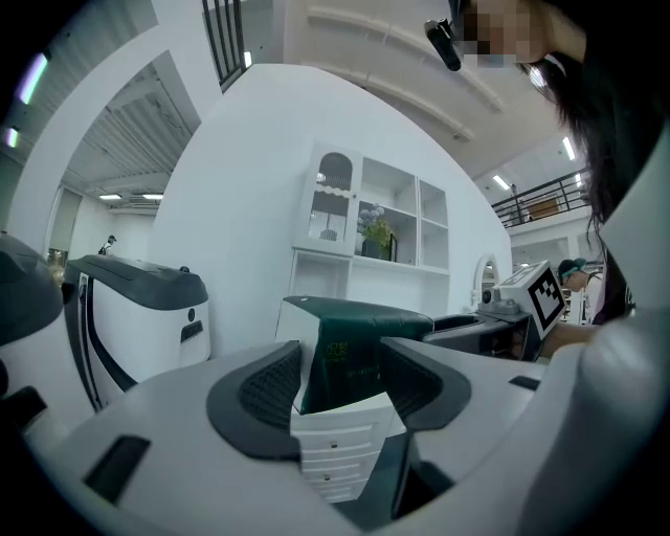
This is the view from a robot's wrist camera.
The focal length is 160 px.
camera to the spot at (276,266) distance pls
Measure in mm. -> 943 mm
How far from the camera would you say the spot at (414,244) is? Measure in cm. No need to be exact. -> 91 cm
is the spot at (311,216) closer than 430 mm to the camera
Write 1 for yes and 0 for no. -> 0
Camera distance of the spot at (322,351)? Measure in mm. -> 83 mm
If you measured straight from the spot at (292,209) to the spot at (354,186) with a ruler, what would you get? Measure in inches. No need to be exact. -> 17 in
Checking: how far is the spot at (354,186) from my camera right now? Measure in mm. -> 813 mm
